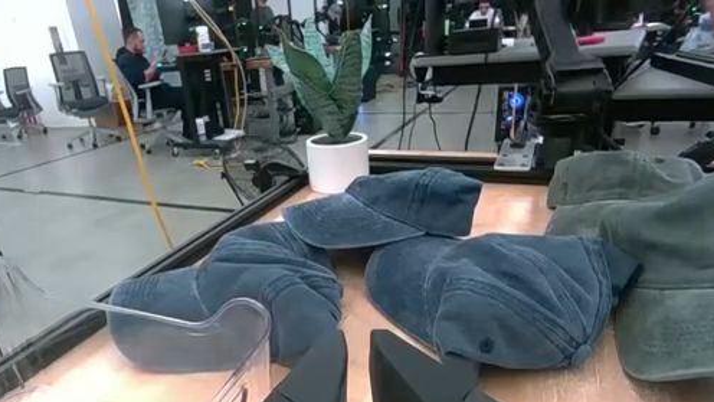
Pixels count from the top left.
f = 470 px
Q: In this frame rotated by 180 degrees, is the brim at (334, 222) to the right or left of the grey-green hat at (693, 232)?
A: right
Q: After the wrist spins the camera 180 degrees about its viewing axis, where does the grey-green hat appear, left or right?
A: left
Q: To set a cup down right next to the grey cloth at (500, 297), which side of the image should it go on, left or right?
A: right
